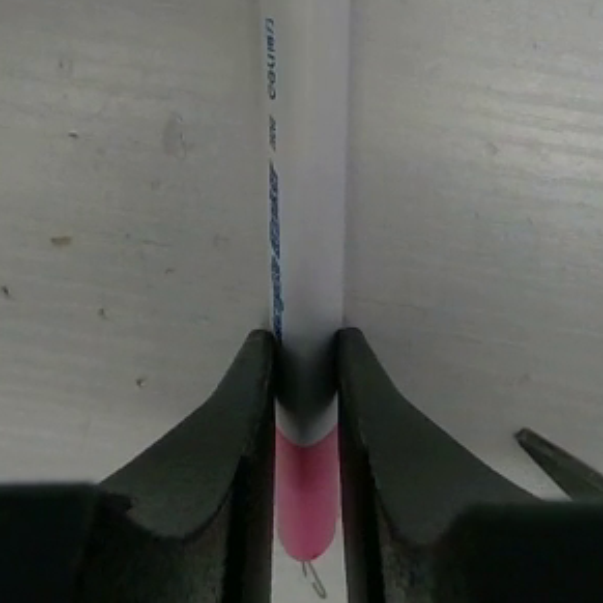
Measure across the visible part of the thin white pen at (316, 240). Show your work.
Physical size ~ 1.3 cm
Edge pixels: (268, 240), (345, 240)
Size in the image = 345 - 268 = 77 px
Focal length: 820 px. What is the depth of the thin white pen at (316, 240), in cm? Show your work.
Distance = focal length * physical size / size in the image = 820 * 1.3 / 77 = 13.8 cm
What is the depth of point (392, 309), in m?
0.15
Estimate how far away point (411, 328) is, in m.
0.15
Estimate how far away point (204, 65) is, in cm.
13.0
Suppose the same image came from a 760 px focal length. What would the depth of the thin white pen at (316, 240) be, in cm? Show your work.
Distance = focal length * physical size / size in the image = 760 * 1.3 / 77 = 12.8 cm
